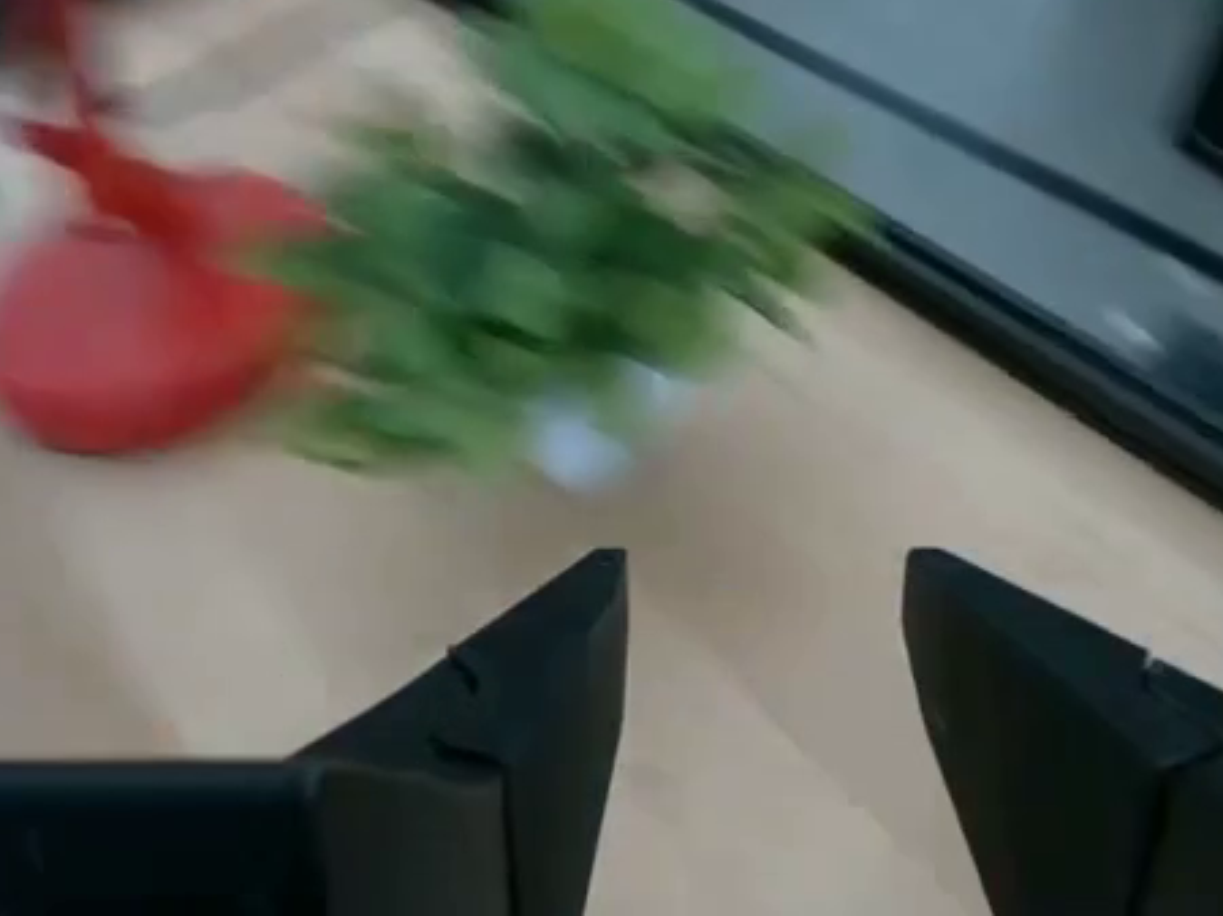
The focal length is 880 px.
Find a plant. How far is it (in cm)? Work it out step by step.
Location: (550, 248)
Edges: (304, 450), (738, 84)
Span in the image = √((738 - 304)² + (450 - 84)²) = 568 px
Physical span ≈ 14.3 cm
Distance = focal length × physical span / span in the image = 880 × 14.3 / 568 = 22.2 cm
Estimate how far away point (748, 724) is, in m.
0.262
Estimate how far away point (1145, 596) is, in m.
0.277
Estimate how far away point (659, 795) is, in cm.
25.2
